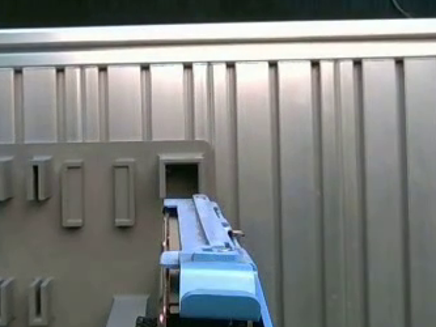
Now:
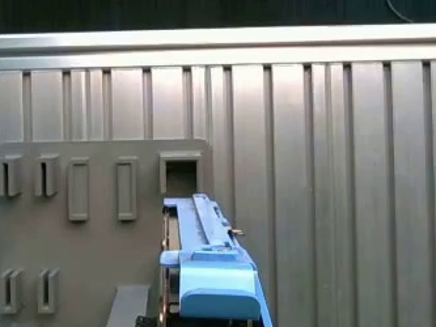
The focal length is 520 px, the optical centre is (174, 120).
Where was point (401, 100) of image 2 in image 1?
[414, 98]
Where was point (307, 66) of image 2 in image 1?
[314, 62]
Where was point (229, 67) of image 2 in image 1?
[233, 64]
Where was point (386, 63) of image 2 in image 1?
[399, 60]
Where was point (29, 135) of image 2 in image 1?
[21, 136]
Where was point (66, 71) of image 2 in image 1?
[59, 68]
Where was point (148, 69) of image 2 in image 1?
[147, 67]
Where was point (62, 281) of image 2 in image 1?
[55, 291]
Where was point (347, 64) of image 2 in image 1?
[357, 61]
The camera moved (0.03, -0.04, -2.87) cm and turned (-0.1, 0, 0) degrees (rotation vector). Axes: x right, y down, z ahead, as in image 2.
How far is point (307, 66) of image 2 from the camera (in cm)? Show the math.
Match in image 1: (314, 62)
Lens distortion: small
Corrected for the turn = (314, 62) rotated by (0.1, 0, 0) degrees = (314, 61)
Shift in x = 314 − 307 = 7 px, too small to triangulate
Depth ≈ 51.7 cm
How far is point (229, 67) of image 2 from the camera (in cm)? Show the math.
Match in image 1: (233, 64)
Lens distortion: small
Corrected for the turn = (233, 64) rotated by (0.1, 0, 0) degrees = (233, 63)
Shift in x = 233 − 229 = 4 px, too small to triangulate
Depth ≈ 51.6 cm
